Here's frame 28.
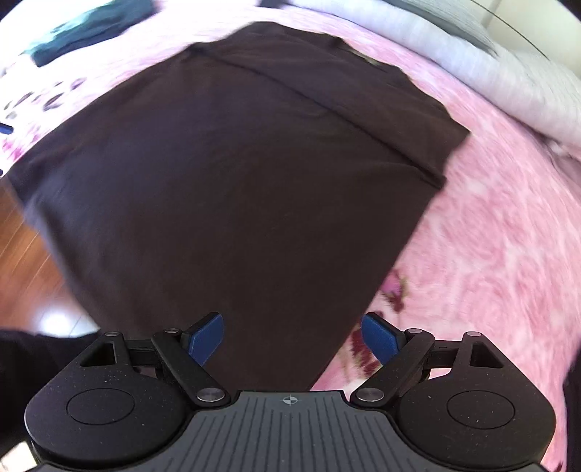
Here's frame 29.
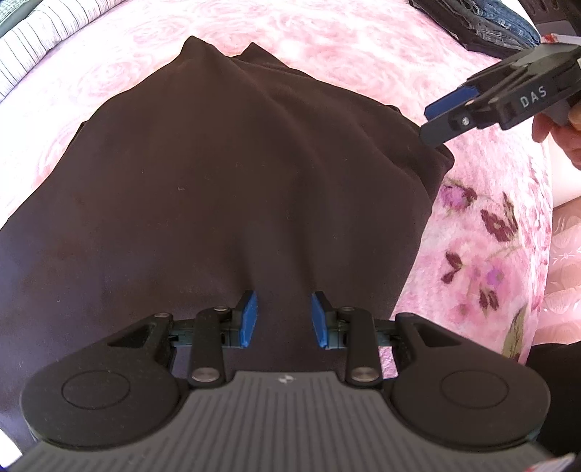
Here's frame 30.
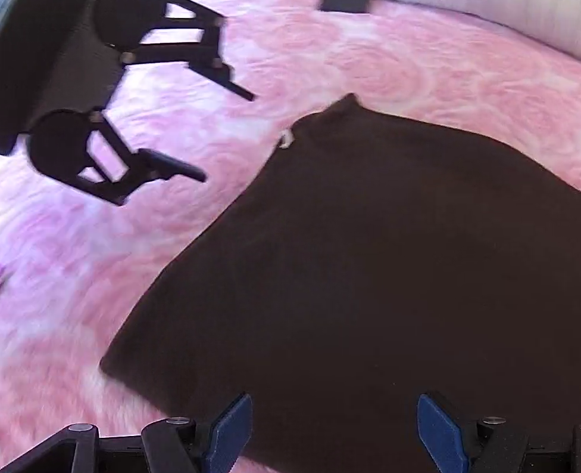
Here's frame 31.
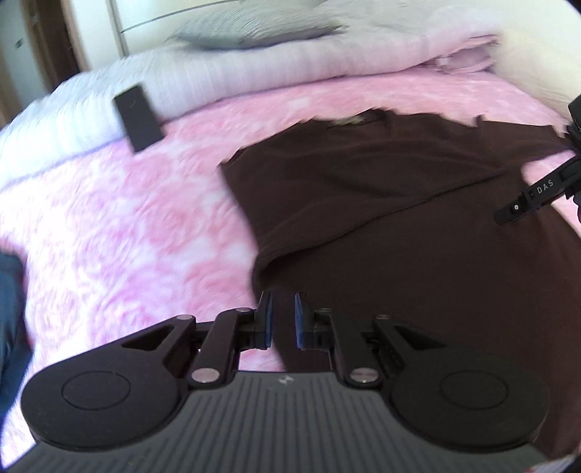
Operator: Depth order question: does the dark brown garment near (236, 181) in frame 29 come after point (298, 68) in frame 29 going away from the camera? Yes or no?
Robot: No
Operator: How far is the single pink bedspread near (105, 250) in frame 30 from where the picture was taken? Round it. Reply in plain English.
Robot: About 30 centimeters.
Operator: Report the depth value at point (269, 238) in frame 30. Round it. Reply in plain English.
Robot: It's about 29 centimeters away.
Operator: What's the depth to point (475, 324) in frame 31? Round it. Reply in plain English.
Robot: 21 centimeters or so.
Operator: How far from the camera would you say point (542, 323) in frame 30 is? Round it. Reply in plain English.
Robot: It's 23 centimeters away.
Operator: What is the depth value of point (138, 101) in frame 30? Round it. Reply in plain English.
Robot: I'd estimate 42 centimeters.
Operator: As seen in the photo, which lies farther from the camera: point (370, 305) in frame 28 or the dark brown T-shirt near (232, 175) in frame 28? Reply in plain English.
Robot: The dark brown T-shirt near (232, 175) in frame 28, I'd say.
